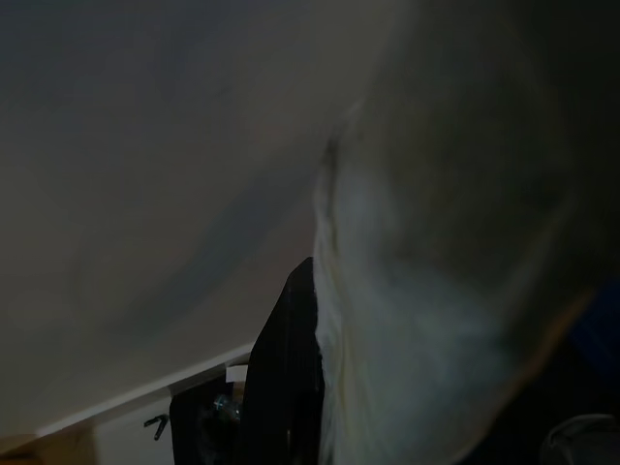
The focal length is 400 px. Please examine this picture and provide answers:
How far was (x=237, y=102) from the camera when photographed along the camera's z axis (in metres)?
0.279

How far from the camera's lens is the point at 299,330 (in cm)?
7.5

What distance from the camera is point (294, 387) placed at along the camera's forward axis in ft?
0.226
